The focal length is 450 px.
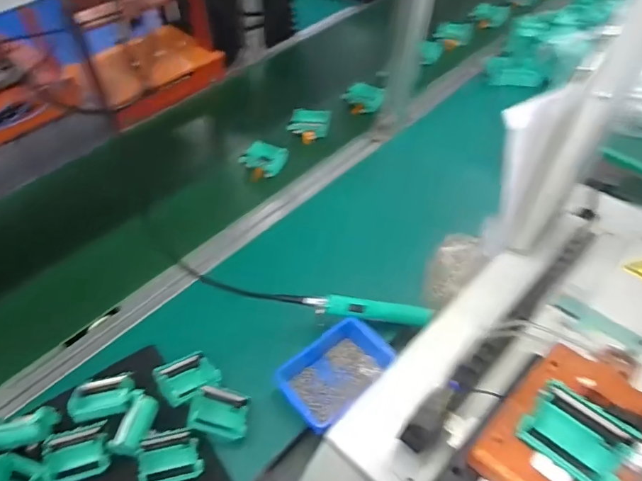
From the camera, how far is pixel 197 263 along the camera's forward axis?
2.464ft

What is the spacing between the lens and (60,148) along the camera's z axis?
0.945 metres

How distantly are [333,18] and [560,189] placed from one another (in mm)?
1060

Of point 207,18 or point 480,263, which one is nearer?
point 480,263

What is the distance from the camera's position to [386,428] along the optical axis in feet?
1.527

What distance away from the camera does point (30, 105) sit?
2.861ft

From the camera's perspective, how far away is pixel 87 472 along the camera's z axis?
493 millimetres

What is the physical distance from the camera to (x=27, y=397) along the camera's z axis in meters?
0.587

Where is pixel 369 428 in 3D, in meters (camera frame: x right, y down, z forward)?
(0.050, 0.199, 0.466)

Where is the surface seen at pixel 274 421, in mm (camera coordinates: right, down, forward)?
(-62, 240, 572)

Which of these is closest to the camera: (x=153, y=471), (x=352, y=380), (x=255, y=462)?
(x=153, y=471)

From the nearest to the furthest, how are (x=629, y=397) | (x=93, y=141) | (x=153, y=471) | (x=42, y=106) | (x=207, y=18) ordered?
1. (x=629, y=397)
2. (x=153, y=471)
3. (x=42, y=106)
4. (x=93, y=141)
5. (x=207, y=18)

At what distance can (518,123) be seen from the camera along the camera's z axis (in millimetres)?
507

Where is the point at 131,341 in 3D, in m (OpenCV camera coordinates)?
(-0.297, 0.159, 0.662)

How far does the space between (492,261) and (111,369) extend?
55.2cm

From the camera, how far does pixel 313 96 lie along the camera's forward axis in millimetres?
1477

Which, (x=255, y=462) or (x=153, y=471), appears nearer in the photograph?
(x=153, y=471)

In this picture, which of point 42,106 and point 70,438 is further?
point 42,106

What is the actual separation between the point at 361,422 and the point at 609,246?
42.5 centimetres

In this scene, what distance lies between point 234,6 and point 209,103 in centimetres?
24.0

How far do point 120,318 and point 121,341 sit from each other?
4.0 centimetres

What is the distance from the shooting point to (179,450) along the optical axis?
1.642ft

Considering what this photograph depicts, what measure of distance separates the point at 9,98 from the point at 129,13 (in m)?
0.327
